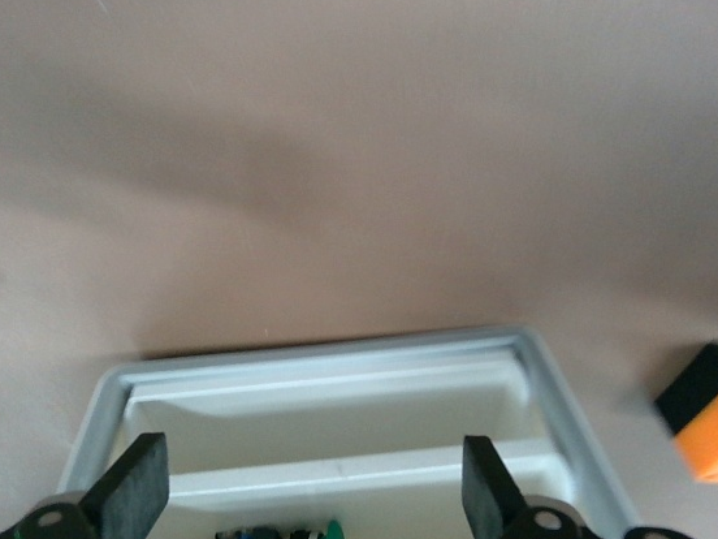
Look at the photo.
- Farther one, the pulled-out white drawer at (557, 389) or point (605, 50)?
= pulled-out white drawer at (557, 389)
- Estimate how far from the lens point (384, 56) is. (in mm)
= 228
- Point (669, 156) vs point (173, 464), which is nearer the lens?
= point (669, 156)
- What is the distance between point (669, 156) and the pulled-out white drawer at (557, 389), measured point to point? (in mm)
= 144
